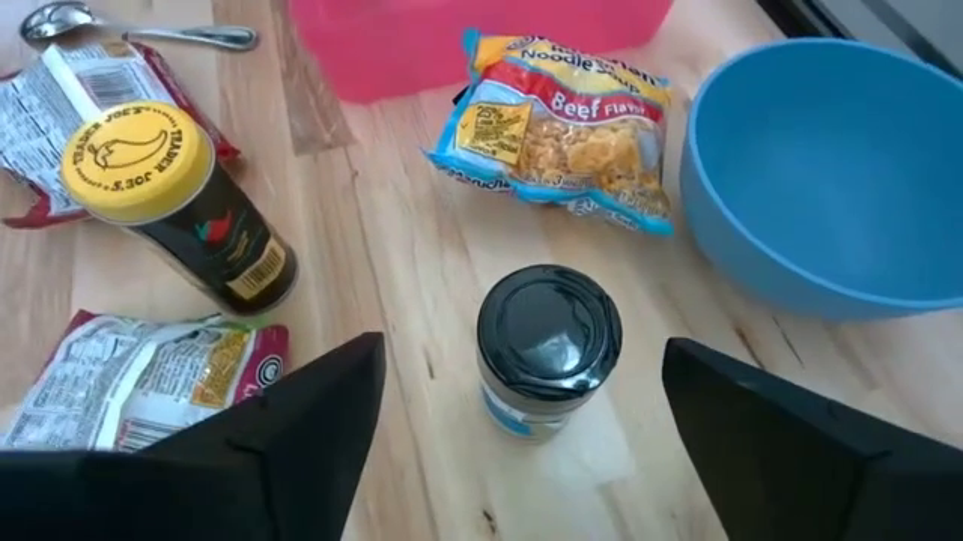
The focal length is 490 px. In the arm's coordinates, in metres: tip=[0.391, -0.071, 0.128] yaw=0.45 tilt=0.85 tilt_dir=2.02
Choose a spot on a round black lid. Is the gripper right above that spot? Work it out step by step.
Round black lid: pixel (549, 323)
Going straight down, the gripper lands at: (517, 407)
Error right in the picture: about 0.010 m
Error up in the picture: about 0.023 m
Picture right, in the arm's axes = (cos(yaw), sin(yaw)) = (cos(0.45), sin(0.45)) = (0.900, 0.435)
Picture up, in the arm's axes = (-sin(yaw), cos(yaw)) = (-0.435, 0.900)
Move = error right * picture right + error up * picture up = 0.010 * (0.900, 0.435) + 0.023 * (-0.435, 0.900) = (-0.001, 0.025) m
Target = tip + move = (0.391, -0.071) + (-0.001, 0.025) = (0.390, -0.046) m
Length of the move = sqrt((-0.001)^2 + 0.025^2) = 0.025 m
Lined up (within 0.02 m)? 0.025 >= 0.02, so no
